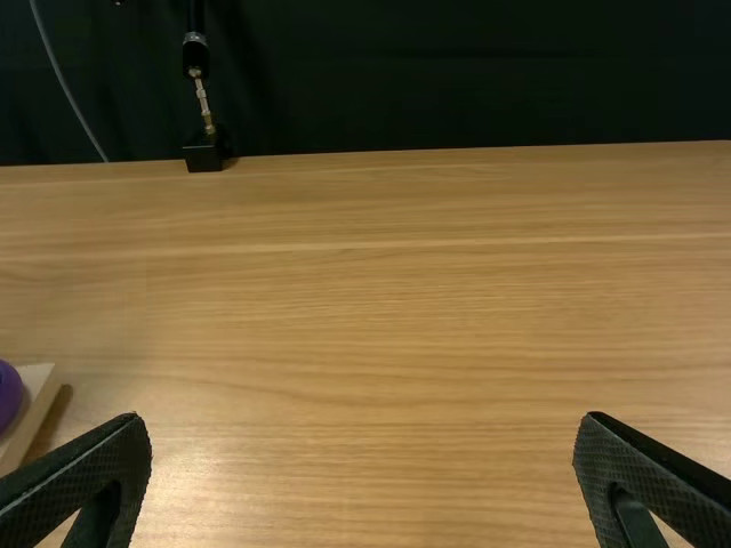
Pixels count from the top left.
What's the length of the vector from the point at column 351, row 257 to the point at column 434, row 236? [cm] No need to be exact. Approx. 8 cm.
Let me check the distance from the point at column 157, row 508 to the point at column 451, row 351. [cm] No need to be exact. Approx. 20 cm.
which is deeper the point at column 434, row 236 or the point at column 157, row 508 The point at column 434, row 236.
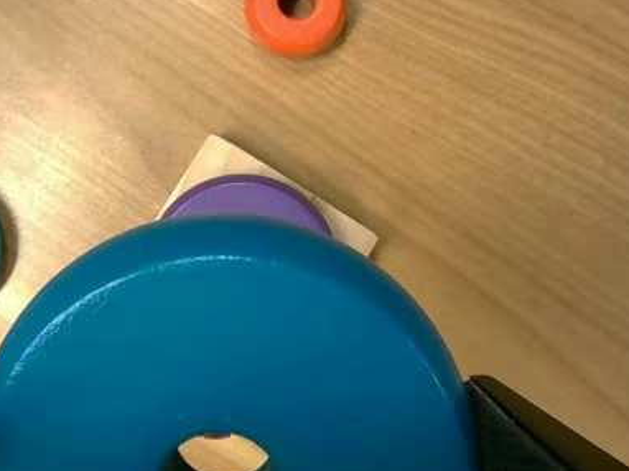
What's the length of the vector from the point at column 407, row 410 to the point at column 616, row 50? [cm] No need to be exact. Approx. 27 cm.
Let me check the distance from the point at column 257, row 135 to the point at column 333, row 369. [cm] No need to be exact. Approx. 22 cm.
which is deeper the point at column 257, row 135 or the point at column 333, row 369 The point at column 257, row 135.
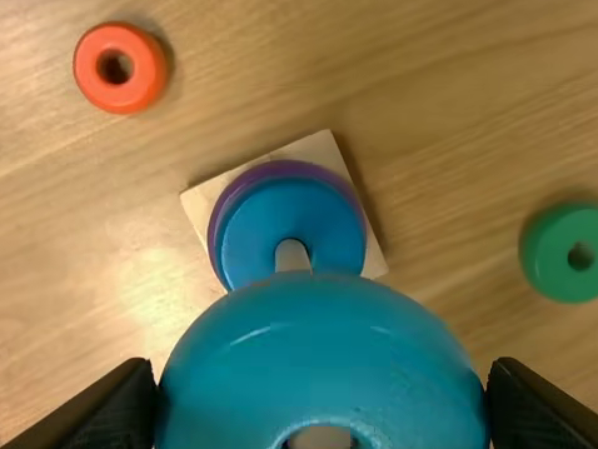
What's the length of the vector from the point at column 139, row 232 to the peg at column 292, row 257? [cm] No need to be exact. Approx. 12 cm.
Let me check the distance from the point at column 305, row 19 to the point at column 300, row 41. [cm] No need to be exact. Approx. 1 cm.
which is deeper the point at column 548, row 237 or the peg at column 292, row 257 The point at column 548, row 237.
